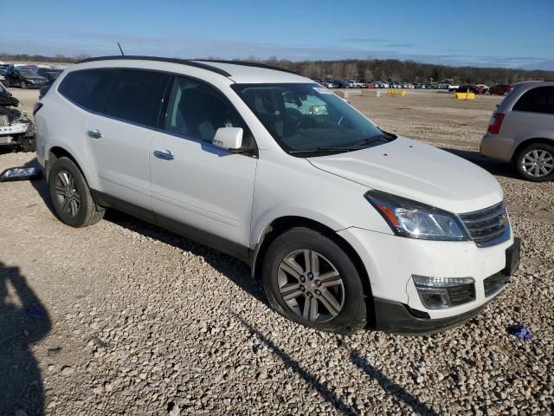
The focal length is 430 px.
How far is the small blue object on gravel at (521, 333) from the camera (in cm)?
325.2
